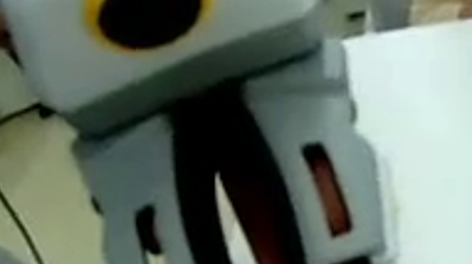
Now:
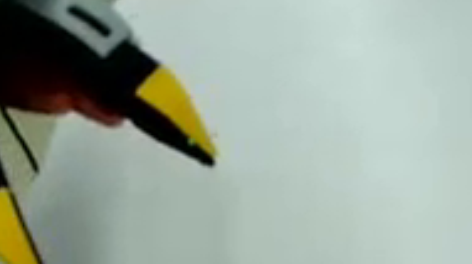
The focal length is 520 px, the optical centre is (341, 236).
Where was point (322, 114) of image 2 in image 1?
out of view
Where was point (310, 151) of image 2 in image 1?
out of view
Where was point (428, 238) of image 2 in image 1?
out of view
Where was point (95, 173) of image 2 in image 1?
hidden
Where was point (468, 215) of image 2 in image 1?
out of view
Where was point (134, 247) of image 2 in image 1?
out of view
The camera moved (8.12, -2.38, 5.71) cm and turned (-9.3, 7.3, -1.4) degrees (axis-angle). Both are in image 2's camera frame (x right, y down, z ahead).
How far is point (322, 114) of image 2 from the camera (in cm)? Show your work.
In image 1: out of view, so can't triangulate
Depth by eye ~ 32.8 cm
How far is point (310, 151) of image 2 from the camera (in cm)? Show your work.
In image 1: out of view, so can't triangulate
Depth by eye ~ 30.8 cm
